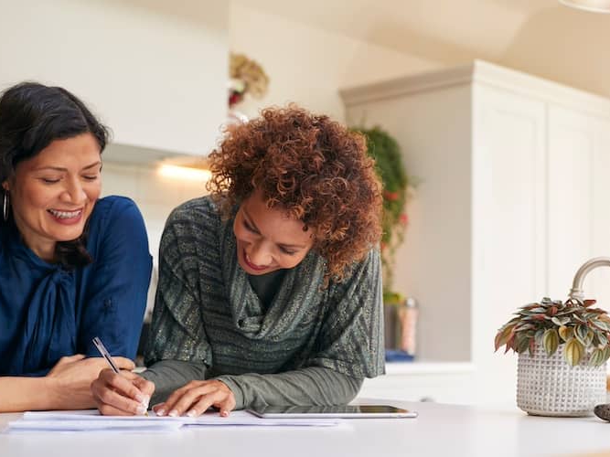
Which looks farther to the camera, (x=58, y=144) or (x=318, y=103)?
(x=318, y=103)

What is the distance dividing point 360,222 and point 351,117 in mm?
3048

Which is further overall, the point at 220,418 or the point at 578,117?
the point at 578,117

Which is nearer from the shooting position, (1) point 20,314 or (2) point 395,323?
(1) point 20,314

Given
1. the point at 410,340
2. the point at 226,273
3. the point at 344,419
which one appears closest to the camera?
the point at 344,419

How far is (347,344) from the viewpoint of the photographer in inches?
69.2

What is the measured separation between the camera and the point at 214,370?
1885mm

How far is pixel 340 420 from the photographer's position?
4.42ft

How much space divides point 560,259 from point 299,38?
5.01ft

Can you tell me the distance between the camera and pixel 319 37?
4.57 metres

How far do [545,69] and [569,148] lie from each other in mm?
527

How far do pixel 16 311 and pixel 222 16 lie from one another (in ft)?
6.91

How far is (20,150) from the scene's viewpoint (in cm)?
184

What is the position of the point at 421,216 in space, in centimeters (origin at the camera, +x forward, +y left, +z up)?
(440, -50, 5)

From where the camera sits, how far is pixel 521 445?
1.13m

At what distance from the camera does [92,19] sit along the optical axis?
3376 mm

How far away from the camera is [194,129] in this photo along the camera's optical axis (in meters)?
3.63

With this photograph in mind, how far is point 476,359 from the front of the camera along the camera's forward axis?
13.7 feet

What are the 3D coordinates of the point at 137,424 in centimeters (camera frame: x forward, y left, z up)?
(126, 20, -24)

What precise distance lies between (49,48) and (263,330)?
1.83m

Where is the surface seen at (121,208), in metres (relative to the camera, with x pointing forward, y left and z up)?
(1.97, 0.35, 0.04)

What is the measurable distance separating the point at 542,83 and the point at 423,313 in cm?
114

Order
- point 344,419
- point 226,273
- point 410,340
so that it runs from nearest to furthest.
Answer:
point 344,419 → point 226,273 → point 410,340
